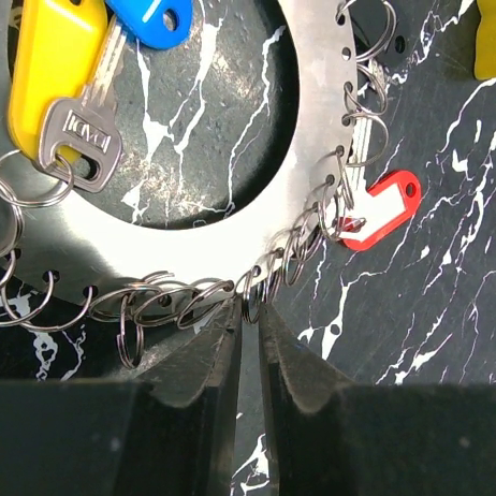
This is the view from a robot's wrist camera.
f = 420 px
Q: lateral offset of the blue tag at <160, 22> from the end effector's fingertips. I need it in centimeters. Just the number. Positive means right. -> -2.4
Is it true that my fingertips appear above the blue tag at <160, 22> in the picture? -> no
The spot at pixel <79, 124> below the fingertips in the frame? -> no
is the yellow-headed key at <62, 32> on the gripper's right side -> no
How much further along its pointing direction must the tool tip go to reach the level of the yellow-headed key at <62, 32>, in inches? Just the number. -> 1.0
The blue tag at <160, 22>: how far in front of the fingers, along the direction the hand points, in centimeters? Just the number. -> 4.2
